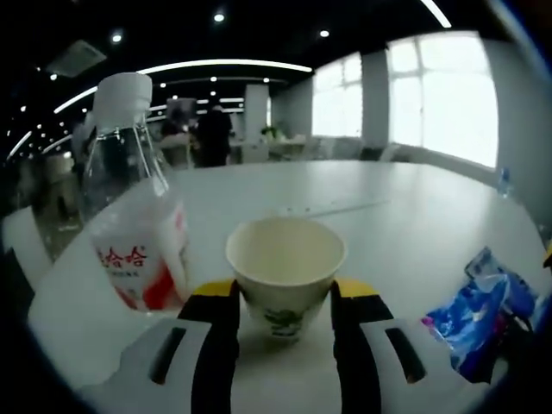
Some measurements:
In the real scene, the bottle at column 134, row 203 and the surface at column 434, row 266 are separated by 302 mm, point to point.
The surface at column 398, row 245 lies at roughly 229 mm from the camera.
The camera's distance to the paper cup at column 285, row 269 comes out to 132 mm.
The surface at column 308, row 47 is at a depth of 2860 mm.
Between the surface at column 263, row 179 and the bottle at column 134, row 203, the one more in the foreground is the bottle at column 134, row 203.
